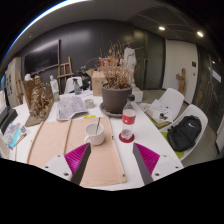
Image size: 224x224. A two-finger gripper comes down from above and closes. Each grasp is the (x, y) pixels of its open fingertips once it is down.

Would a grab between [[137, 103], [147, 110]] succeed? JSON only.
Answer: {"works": false, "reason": "misses"}

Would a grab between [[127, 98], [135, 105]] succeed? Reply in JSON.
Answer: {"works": true}

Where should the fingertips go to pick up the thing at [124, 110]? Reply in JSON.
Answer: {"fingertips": [[126, 99], [133, 104]]}

